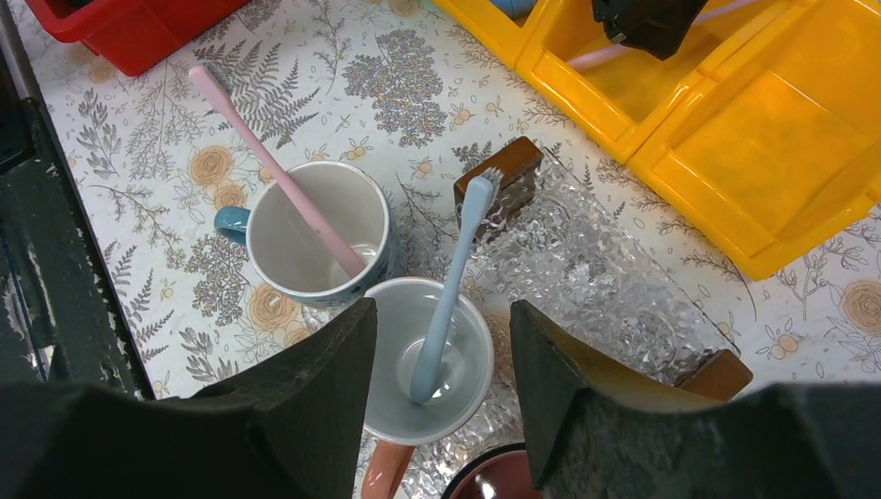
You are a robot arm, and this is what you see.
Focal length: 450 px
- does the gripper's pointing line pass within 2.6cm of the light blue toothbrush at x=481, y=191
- Yes
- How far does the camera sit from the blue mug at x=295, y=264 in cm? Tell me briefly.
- 27.9cm.
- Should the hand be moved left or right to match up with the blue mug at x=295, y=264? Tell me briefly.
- Left, I think.
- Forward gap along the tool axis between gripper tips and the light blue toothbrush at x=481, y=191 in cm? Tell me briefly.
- 5.3cm in the pointing direction.
